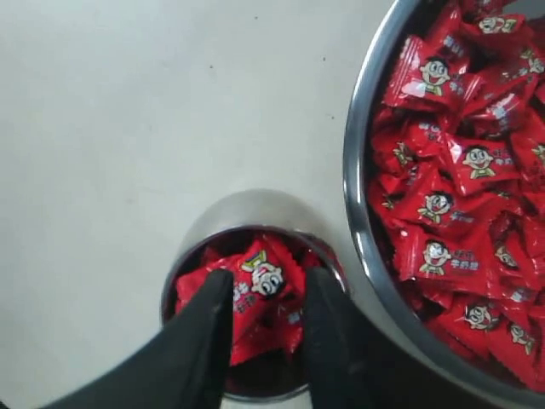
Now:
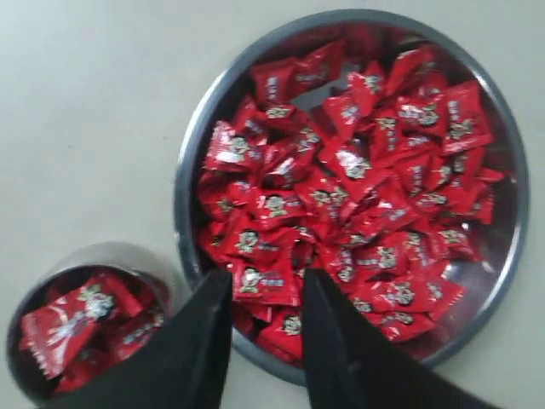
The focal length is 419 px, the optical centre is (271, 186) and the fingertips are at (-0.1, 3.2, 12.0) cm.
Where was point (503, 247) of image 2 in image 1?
out of view
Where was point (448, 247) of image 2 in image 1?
out of view
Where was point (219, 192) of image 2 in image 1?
[396, 136]
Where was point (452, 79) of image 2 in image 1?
out of view
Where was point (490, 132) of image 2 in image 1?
out of view
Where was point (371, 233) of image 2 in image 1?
out of view
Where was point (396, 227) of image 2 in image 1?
out of view
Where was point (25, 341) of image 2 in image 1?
[181, 305]
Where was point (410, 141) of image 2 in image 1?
out of view
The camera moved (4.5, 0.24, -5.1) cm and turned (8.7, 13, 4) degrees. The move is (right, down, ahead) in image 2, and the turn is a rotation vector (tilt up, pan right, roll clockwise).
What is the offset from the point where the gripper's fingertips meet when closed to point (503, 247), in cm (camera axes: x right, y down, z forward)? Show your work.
Match in image 1: out of view, so can't triangulate
Depth by eye: about 28.7 cm
Right of the camera: about 15.7 cm
Down from the camera: about 4.1 cm
From the fingertips = (right, down, depth) - fingertips = (15.7, 4.1, 28.7) - (-0.1, 3.2, 12.0) = (15.8, 0.9, 16.7) cm
Between the fingers? no
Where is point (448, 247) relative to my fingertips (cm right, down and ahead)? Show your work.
Match in image 1: out of view, so can't triangulate
Depth by eye: about 28.7 cm
Right of the camera = (x - centre x) * depth / focal length = (448 - 271) * 28.7 / 419 = 12.1 cm
Down from the camera = (y - centre y) * depth / focal length = (247 - 186) * 28.7 / 419 = 4.2 cm
From the fingertips = (right, down, depth) - fingertips = (12.1, 4.2, 28.7) - (-0.1, 3.2, 12.0) = (12.2, 1.0, 16.7) cm
Between the fingers? no
